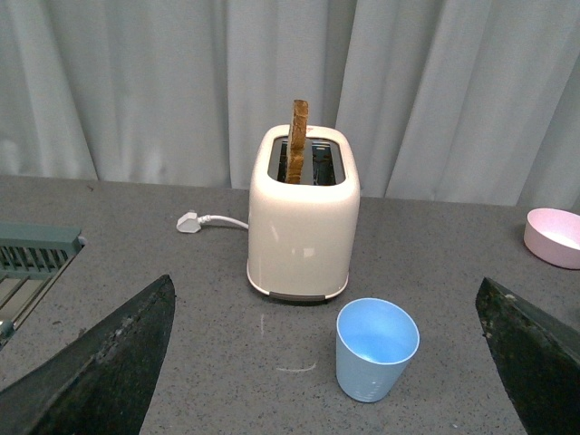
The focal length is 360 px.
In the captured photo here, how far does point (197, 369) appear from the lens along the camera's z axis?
394mm

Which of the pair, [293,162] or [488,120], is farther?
[488,120]

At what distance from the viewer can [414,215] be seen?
685 millimetres

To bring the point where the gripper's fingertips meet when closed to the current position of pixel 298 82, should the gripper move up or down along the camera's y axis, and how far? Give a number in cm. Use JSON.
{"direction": "up", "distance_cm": 25.8}

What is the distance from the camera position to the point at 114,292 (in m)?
0.48

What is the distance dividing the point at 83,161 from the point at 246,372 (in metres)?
0.57

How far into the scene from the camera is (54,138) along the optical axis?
68.9 centimetres

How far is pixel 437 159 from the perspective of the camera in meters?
0.67

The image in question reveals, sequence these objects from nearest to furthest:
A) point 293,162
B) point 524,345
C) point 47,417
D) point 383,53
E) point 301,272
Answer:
point 47,417 → point 524,345 → point 293,162 → point 301,272 → point 383,53

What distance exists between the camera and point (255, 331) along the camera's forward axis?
1.445ft

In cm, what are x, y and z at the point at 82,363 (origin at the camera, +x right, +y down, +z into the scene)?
(-3.8, 2.6, 6.6)

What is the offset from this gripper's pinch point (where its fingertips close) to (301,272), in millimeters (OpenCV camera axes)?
(4, 42, 340)

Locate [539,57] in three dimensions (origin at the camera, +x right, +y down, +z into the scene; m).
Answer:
(0.402, -0.265, 0.575)

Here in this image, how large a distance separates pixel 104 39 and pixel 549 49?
724 millimetres

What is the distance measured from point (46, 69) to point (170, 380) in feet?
1.86

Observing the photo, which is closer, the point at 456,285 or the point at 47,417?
the point at 47,417

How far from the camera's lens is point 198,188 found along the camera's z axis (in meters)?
0.73

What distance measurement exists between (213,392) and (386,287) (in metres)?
0.27

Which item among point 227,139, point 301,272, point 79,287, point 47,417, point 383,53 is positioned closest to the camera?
point 47,417

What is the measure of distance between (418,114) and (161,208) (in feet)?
1.59

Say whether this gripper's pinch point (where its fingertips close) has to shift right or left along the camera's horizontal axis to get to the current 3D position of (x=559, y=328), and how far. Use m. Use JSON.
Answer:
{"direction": "right", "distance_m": 0.048}

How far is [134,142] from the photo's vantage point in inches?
27.80

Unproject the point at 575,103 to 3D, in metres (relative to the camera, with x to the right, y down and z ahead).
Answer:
(0.500, -0.208, 0.625)

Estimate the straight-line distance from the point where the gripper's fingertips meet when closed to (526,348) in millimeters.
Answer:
49

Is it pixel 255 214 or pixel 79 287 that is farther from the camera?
pixel 79 287

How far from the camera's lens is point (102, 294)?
18.86 inches

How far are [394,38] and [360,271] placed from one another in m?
0.38
